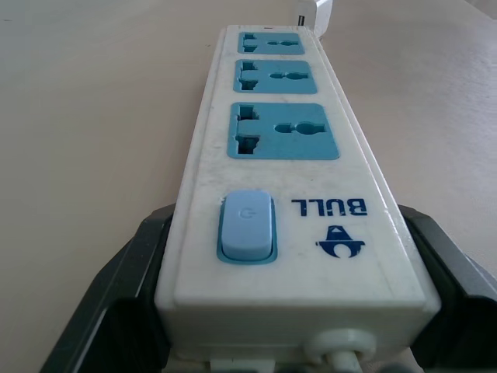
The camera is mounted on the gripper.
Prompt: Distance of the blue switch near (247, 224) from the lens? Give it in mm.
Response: The z-distance from the camera to the blue switch near (247, 224) is 65 mm.

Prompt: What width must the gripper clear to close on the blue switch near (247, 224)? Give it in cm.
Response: The blue switch near (247, 224) is roughly 1.1 cm across.

